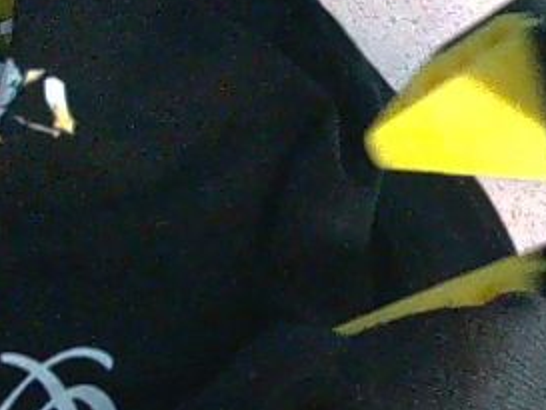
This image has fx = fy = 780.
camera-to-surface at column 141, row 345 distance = 21 centimetres
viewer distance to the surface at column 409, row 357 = 8 centimetres
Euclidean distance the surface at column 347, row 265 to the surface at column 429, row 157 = 4 centimetres
